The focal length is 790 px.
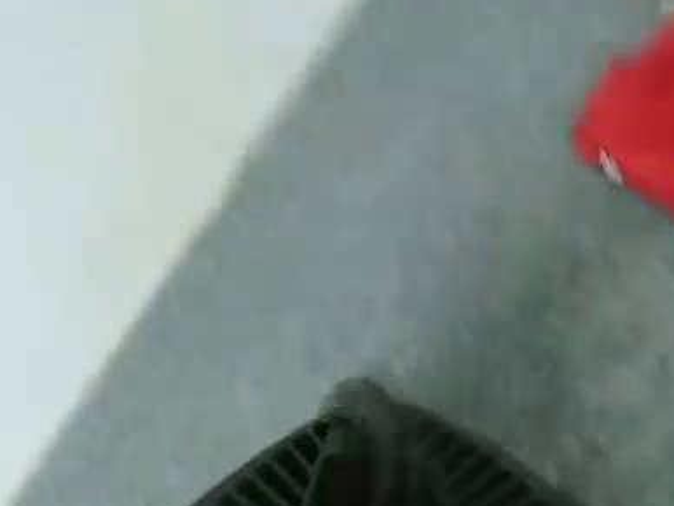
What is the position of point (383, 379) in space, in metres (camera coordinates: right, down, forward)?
(0.026, 0.071, 0.441)

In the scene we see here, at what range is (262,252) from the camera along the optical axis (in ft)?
1.764

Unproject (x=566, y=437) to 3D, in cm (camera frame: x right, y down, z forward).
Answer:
(11.2, 9.0, 37.4)

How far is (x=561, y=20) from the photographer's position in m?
0.528

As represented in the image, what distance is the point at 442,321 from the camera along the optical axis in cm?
44.3

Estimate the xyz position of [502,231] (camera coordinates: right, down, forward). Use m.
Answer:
(0.097, -0.013, 0.457)

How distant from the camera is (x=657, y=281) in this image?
39.4 cm

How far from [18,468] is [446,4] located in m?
0.438

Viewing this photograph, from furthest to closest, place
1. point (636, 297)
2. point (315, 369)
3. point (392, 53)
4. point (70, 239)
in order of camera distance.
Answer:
point (392, 53), point (70, 239), point (315, 369), point (636, 297)

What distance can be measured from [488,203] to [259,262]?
0.160 meters

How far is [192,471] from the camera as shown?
0.469m

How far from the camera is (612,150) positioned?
40.9 centimetres

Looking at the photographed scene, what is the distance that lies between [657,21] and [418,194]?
0.185m

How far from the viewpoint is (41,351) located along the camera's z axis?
52.7cm

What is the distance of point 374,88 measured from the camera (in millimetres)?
575

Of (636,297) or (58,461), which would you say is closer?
(636,297)

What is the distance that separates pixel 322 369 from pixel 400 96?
0.208 m

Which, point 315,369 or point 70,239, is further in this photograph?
point 70,239

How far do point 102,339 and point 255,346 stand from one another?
11.7 centimetres

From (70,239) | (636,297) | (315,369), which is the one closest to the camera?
(636,297)

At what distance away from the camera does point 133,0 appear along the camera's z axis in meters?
0.511

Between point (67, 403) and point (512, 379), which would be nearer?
point (512, 379)

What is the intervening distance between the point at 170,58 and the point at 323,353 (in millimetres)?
220
